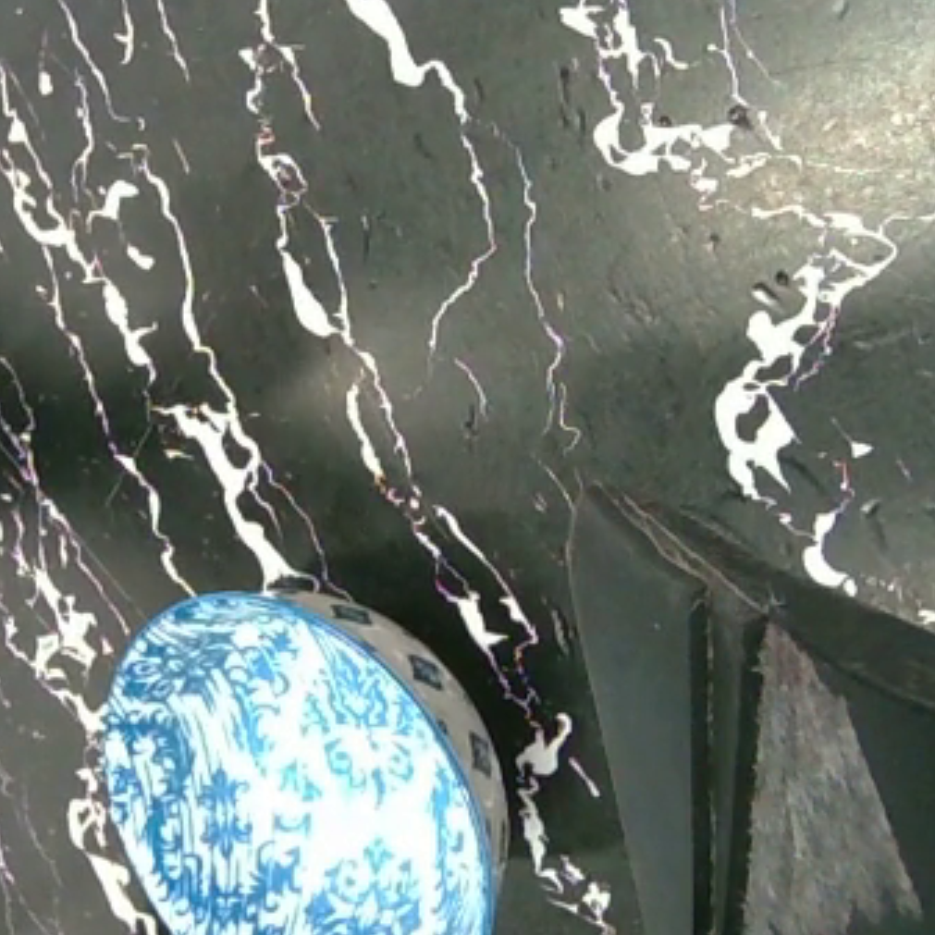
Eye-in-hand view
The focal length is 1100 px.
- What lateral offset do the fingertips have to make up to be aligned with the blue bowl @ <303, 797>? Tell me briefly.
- Roughly 0.002 m to the right for the blue bowl @ <303, 797>.
